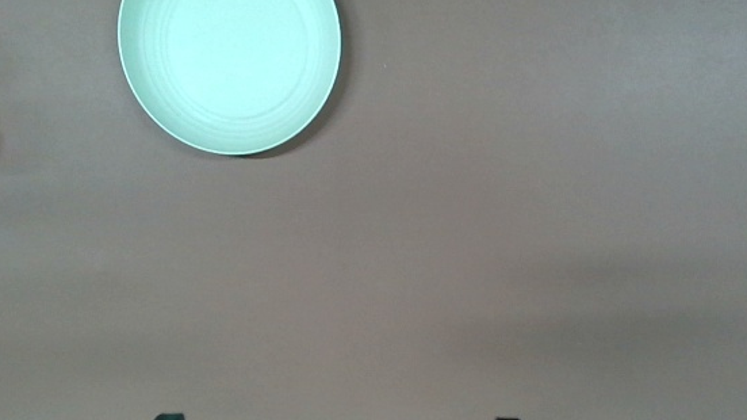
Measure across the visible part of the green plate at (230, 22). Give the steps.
True span ≈ 22.7 cm
Edge pixels: (118, 37), (340, 37)
Apparent span = 340 − 118 = 222 px
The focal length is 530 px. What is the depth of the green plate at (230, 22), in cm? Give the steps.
Depth = focal length × true span / apparent span = 530 × 22.7 / 222 = 54.2 cm
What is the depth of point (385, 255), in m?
0.591
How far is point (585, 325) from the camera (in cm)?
60.1
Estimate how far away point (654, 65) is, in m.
0.547
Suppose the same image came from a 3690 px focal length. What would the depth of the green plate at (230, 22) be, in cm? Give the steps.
Depth = focal length × true span / apparent span = 3690 × 22.7 / 222 = 377.3 cm
